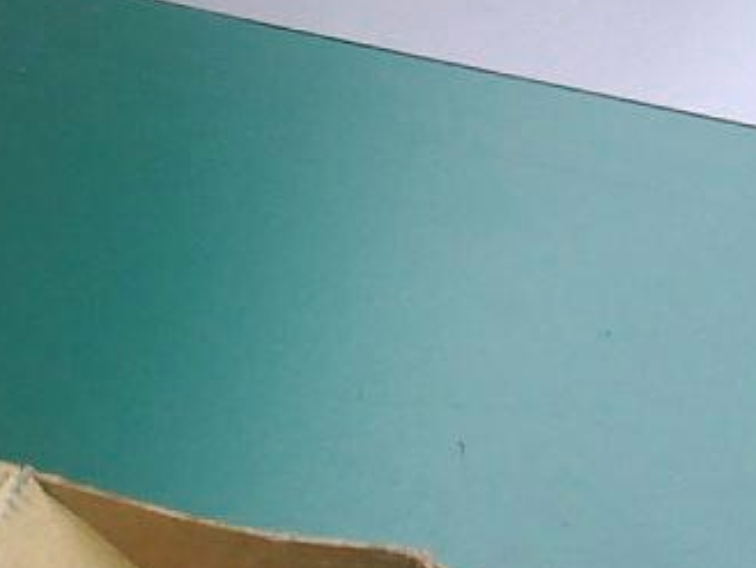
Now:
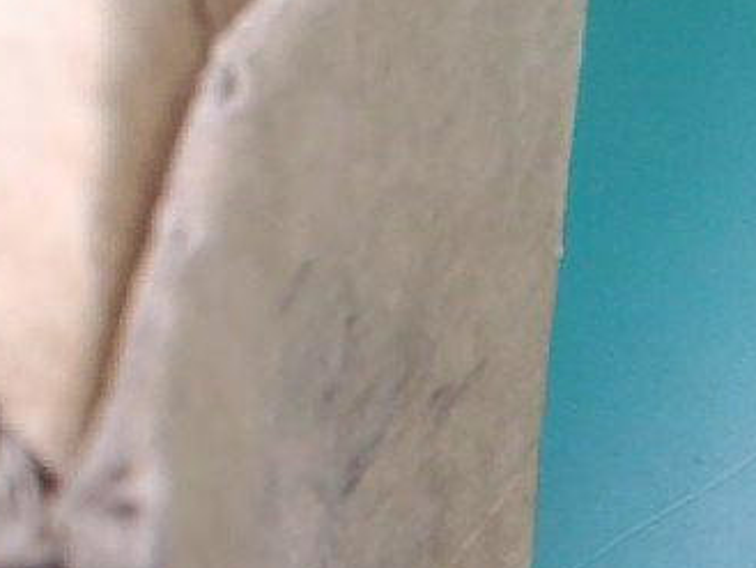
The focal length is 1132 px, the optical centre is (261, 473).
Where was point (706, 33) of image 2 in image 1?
[202, 313]
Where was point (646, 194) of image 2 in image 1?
[185, 432]
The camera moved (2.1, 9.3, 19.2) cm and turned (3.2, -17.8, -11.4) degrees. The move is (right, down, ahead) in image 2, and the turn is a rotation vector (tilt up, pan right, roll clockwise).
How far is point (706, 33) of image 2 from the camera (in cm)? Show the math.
Same point in image 1: (202, 313)
Lens distortion: small
With the camera's turn undone = (202, 313) rotated by (-3.2, 17.8, 11.4) degrees = (585, 400)
Parallax in y = 400 - 33 = 367 px
Pixels from centre = 400 - 473 = -73 px
Depth = (focal length · move down - pixels from centre · move ahead) / parallax = (1132 · 9.3 - (-73) · 19.2) / 367 = (10527.6 - (-1401.6)) / 367 = 11929.2 / 367 = 32.5 cm
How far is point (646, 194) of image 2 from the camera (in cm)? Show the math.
Same point in image 1: (185, 432)
Lens distortion: small
With the camera's turn undone = (185, 432) rotated by (-3.2, 17.8, 11.4) degrees = (544, 516)
Parallax in y = 516 - 194 = 322 px
Pixels from centre = 516 - 473 = 43 px
Depth = (focal length · move down - pixels from centre · move ahead) / parallax = (1132 · 9.3 - 43 · 19.2) / 322 = (10527.6 - 825.6) / 322 = 9702 / 322 = 30.1 cm
